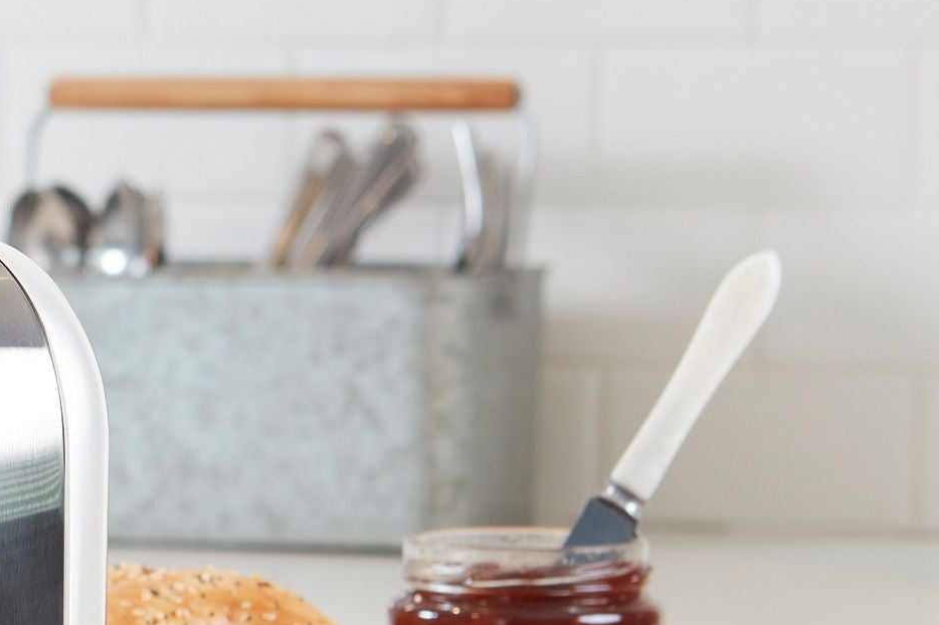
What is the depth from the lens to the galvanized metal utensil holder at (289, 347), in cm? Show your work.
Edge pixels: (11, 238), (522, 238)
Physical span parallel to the image plane ≈ 18.2 cm
Span in pixels = 522 - 11 = 511 px
Focal length ≈ 6830 px
Distance = focal length × physical span / span in pixels = 6830 × 18.2 / 511 = 243.3 cm
